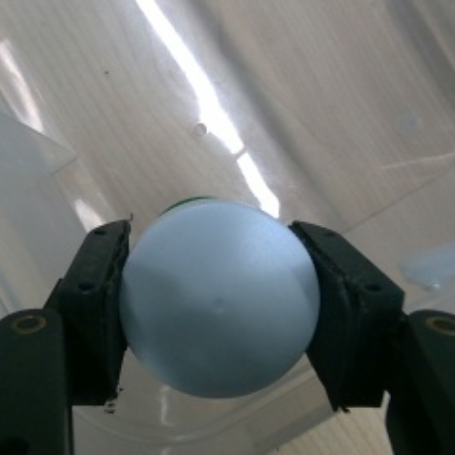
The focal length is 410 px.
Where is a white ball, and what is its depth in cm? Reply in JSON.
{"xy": [220, 289], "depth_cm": 7.9}
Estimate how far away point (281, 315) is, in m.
0.08
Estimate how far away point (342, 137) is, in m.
0.18
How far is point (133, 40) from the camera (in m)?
0.18
